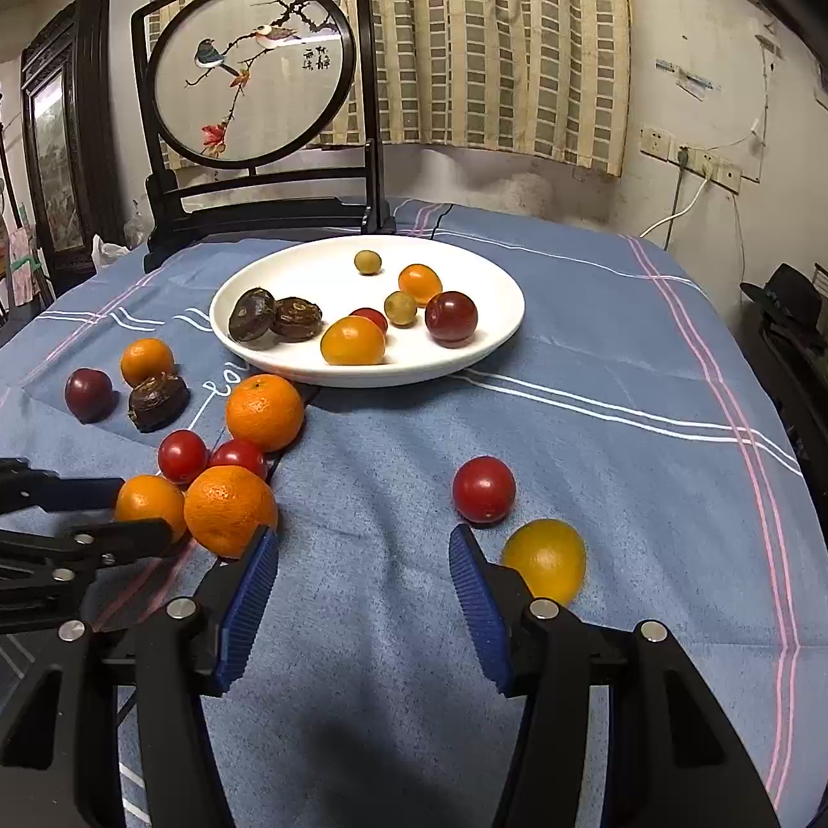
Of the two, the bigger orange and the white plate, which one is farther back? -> white plate
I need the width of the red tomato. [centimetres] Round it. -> 3
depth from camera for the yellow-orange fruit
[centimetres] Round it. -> 13
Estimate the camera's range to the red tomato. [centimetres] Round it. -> 17
